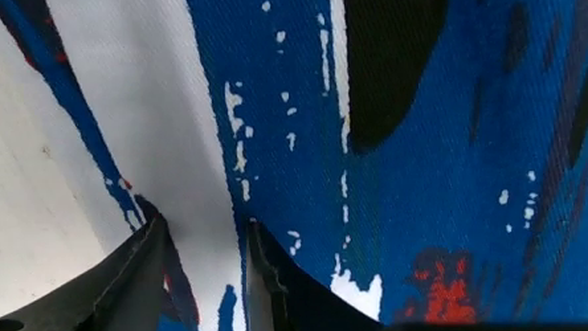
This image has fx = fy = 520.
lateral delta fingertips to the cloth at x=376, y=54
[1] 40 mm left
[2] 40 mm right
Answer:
2
